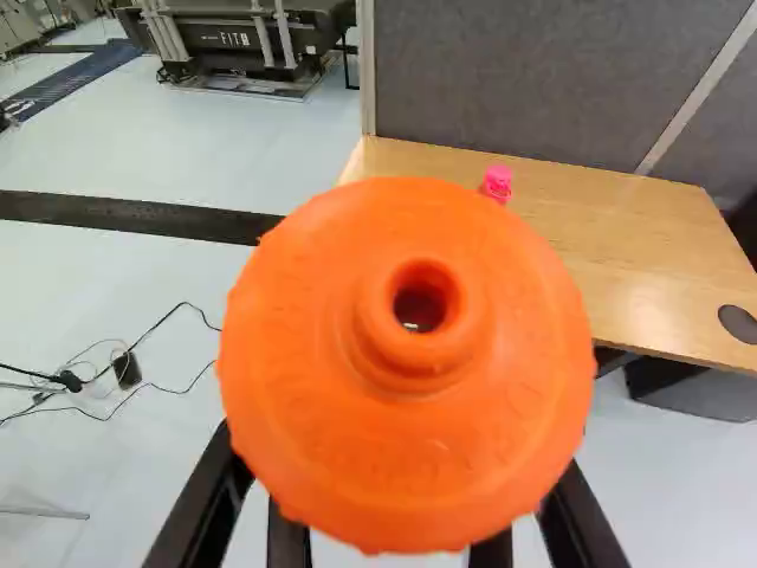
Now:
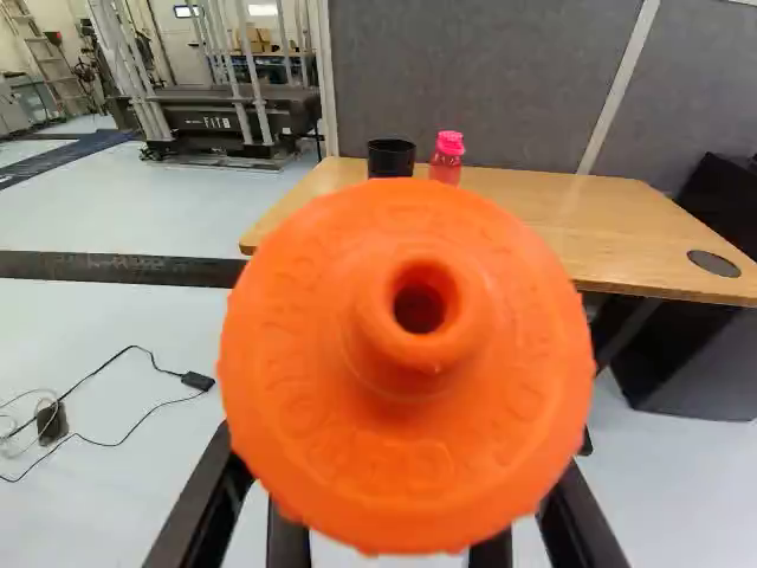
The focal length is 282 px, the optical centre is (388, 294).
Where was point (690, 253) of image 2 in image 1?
[722, 309]
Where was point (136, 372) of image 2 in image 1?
[190, 328]
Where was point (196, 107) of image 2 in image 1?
[212, 20]
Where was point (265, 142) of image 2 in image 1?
[288, 65]
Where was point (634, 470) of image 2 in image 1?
[617, 454]
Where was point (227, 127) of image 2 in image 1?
[246, 44]
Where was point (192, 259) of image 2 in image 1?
[224, 212]
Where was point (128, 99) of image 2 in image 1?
[139, 12]
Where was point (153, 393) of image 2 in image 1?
[207, 349]
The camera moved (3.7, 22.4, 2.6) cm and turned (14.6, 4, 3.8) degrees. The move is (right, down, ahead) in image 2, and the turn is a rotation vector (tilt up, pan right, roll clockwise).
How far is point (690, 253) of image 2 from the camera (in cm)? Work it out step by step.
In image 1: (722, 309)
Lens distortion: too large to triangulate
Depth by eye ≈ 57.6 cm
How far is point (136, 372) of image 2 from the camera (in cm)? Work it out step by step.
In image 1: (190, 328)
Lens distortion: small
Corrected for the turn = (190, 328) rotated by (-14.6, -4, -3.8) degrees = (148, 425)
Shift in y = 425 − 372 = 53 px
Pixels from centre = 425 − 294 = 131 px
Depth = (focal length × move down − pixels from centre × move ahead) / shift = (282 × 22.4 − 131 × 2.6) / 53 = (6316.8 − 340.6) / 53 = 5976.2 / 53 = 112.8 cm
